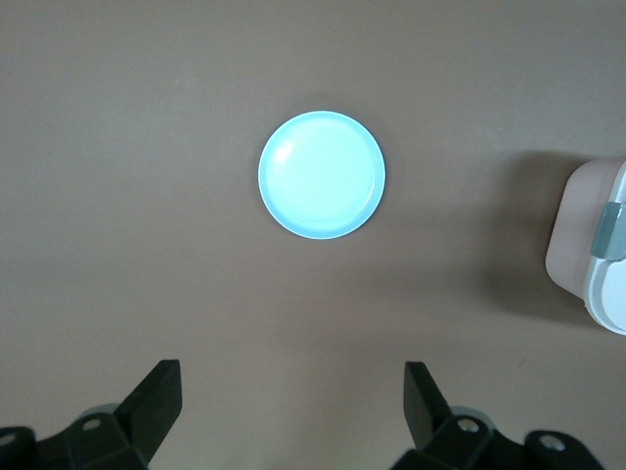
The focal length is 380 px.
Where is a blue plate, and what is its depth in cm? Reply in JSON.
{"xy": [323, 165], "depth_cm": 56.8}
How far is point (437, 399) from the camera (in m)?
0.120
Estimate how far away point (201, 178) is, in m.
0.579
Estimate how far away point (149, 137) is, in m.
0.570
